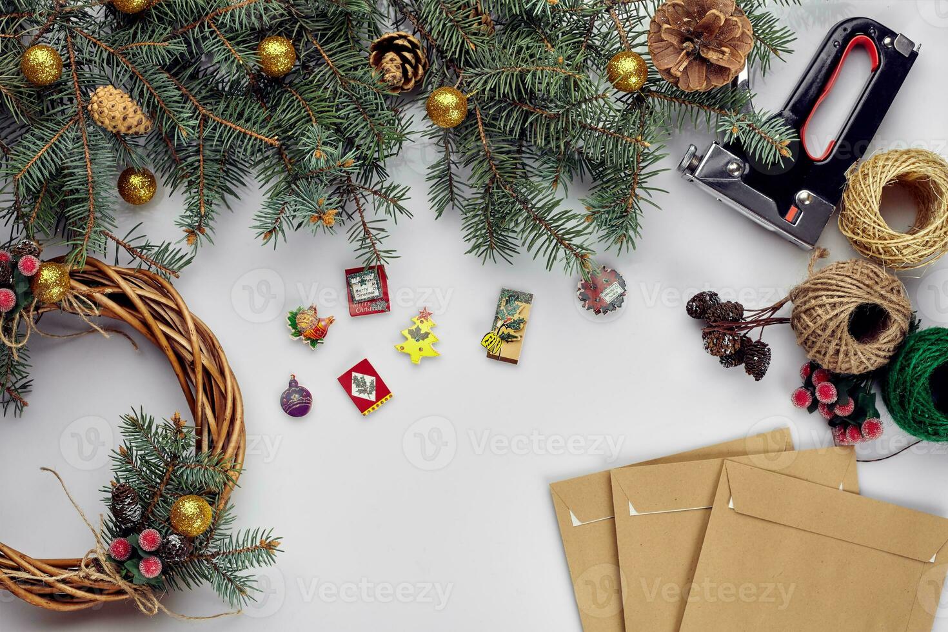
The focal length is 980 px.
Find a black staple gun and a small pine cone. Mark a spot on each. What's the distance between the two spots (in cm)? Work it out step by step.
Black staple gun: pixel (803, 171), depth ≈ 72.1 cm
Small pine cone: pixel (118, 112), depth ≈ 63.6 cm
Offset across the image ≈ 47.7 cm
Depth offset = 72.1 − 63.6 = 8.5 cm
Total distance = √(offset across the image² + depth offset²) = √(47.7² + 8.5²) = 48.5 cm
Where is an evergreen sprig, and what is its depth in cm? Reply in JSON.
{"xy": [177, 478], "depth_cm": 66.2}
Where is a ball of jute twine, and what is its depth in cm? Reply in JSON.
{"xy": [849, 315], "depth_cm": 68.9}
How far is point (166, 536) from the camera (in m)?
0.66
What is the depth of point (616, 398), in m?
0.74
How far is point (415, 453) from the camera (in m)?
0.74
